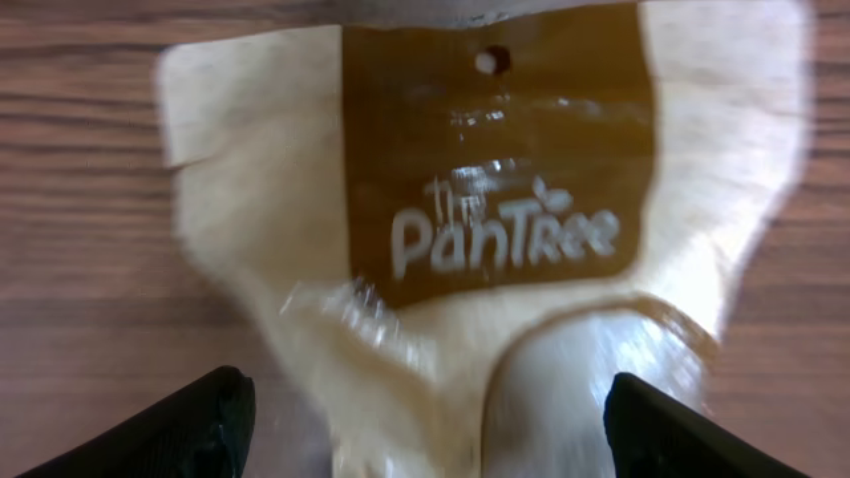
Estimate how much forward motion is left before the fingertips come level with the snack bag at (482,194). No need to be exact.
=> 38 mm
Gripper needs to face the snack bag. What's the shift across and up/down? No need to be exact.
=> 16 mm right and 32 mm up
